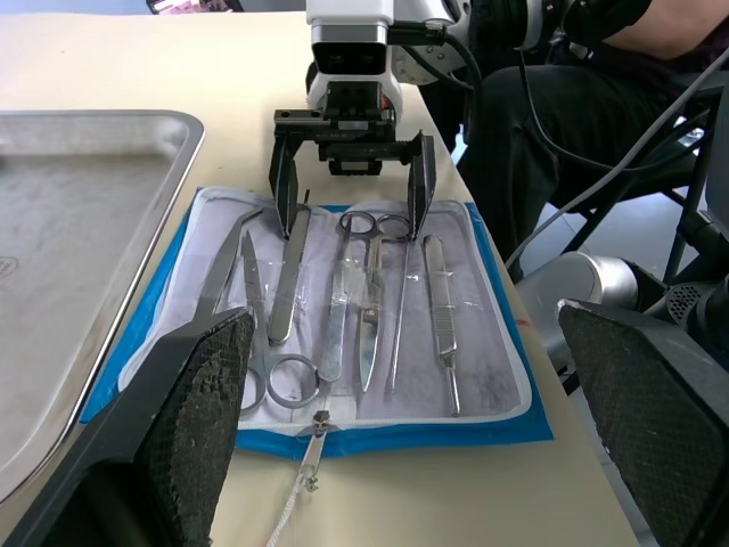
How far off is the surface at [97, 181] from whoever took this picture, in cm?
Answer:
31.3 cm
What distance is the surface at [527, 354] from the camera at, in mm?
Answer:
208 mm
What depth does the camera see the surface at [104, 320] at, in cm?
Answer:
21.7 cm
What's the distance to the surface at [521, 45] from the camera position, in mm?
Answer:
328 mm
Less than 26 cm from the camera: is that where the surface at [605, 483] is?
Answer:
Yes
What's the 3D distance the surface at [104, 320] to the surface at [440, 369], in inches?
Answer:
6.4 in
